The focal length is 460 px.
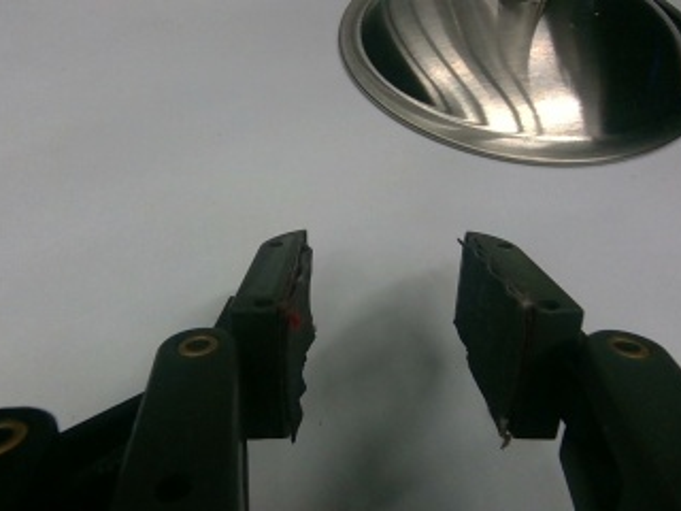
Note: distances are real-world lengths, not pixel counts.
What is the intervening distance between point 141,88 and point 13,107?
0.05m

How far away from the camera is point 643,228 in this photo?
0.447ft

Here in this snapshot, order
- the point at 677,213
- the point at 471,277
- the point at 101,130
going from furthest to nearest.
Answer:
the point at 101,130 > the point at 677,213 > the point at 471,277

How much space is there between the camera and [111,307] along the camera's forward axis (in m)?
0.12

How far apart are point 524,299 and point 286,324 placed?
0.04 metres

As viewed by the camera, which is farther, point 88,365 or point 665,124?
point 665,124

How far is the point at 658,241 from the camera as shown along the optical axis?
0.13 meters

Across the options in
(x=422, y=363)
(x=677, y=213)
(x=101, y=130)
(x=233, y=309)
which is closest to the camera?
(x=233, y=309)

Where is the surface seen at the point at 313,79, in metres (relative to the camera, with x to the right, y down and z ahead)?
(-0.010, -0.068, 0.179)

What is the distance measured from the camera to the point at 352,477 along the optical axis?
0.10 m

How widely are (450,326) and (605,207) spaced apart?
6.6 centimetres

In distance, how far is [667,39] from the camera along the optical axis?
0.599ft

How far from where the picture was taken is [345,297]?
12.5 cm

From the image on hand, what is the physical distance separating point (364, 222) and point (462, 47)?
0.296ft

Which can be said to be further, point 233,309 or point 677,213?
point 677,213

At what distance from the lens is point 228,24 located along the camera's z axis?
20.3 centimetres

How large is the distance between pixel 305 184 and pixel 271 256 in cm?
6.7

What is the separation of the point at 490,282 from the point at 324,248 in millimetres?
62

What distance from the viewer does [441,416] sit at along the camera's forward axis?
0.11 metres

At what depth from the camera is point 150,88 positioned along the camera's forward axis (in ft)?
0.58

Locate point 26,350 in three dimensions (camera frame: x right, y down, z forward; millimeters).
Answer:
(-80, 24, 117)

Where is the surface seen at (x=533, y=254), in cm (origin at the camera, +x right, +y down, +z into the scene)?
(5.5, 0.0, 13.1)
